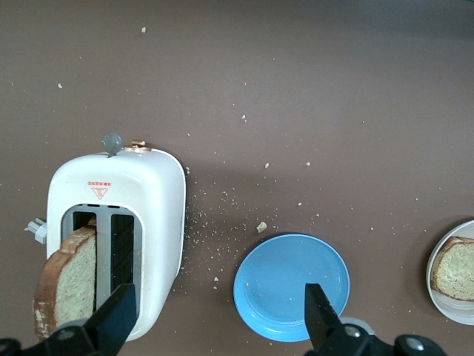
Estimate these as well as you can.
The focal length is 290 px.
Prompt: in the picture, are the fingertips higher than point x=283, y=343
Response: yes

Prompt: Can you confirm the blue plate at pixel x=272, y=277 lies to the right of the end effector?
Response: yes

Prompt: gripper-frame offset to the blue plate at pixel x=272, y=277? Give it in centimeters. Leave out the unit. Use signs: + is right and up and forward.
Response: 6.7, -13.5, 32.5

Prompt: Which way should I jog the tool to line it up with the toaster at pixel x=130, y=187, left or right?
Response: left

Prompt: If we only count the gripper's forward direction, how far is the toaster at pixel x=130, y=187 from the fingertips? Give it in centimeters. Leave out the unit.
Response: 14.8

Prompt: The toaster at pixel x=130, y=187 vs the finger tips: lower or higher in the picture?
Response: higher

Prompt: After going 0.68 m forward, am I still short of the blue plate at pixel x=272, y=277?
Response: no

